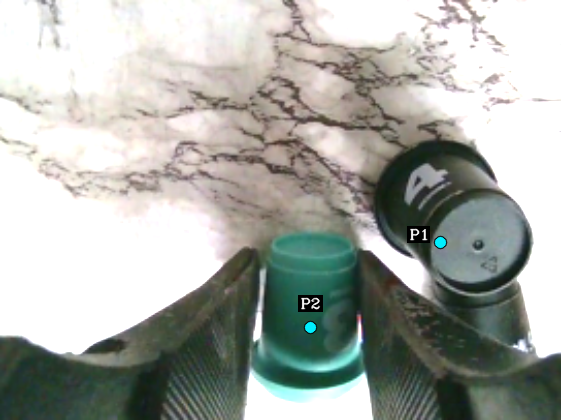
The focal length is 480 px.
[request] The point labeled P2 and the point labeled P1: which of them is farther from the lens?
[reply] The point labeled P2 is further away.
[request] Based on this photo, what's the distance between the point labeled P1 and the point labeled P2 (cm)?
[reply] My estimate is 4.5 centimetres.
